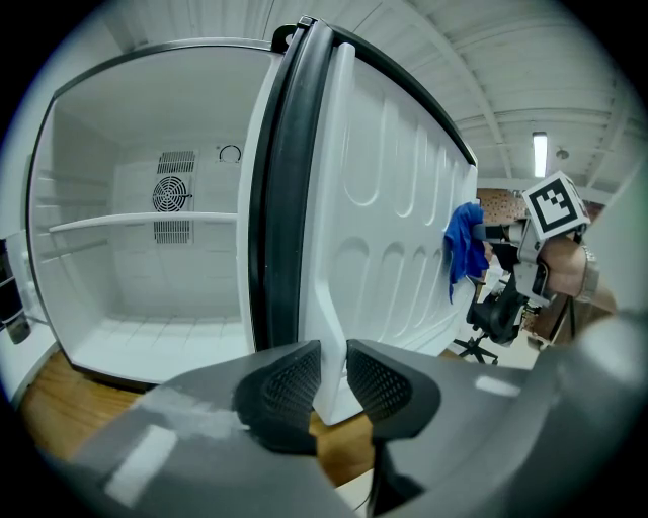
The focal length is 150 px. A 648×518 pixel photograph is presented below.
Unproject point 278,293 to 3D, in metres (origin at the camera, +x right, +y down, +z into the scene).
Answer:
(-0.036, 0.021, 0.103)

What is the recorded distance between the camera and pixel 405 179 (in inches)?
5.86

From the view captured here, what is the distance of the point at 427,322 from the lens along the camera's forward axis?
27.9 cm

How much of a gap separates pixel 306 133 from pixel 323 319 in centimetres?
13.3

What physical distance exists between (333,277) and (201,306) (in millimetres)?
358

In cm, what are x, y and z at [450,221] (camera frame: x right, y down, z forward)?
(20.9, -7.4, 22.1)

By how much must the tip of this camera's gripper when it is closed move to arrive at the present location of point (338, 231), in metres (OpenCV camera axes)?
(0.000, -0.080, 0.015)

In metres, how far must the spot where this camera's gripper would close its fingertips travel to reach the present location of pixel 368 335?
0.097

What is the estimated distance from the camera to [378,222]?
0.472 ft

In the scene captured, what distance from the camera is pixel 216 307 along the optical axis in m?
0.310

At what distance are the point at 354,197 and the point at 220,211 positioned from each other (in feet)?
0.962

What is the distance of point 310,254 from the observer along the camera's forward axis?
0.337 ft

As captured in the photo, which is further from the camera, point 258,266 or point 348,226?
point 348,226

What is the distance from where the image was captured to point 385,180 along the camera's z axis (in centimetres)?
13.6

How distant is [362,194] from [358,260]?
6.1cm

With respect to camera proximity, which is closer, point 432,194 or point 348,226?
point 348,226

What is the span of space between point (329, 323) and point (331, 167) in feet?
0.357

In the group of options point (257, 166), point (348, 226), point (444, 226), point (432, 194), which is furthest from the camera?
point (444, 226)

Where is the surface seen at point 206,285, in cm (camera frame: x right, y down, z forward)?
(-28.4, 5.1, 29.4)

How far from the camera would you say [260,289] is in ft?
0.336

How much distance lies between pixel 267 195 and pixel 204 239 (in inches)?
11.74

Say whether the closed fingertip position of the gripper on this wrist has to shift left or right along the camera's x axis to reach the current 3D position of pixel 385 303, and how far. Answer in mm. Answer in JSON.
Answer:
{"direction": "right", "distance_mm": 63}

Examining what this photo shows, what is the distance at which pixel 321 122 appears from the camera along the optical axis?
83 millimetres

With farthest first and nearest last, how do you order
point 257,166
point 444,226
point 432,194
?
point 444,226
point 432,194
point 257,166

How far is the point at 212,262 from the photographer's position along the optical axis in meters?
0.291

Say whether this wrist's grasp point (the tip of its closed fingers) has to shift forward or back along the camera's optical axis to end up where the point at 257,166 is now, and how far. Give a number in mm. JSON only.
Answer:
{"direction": "back", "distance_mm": 28}

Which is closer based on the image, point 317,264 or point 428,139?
point 317,264
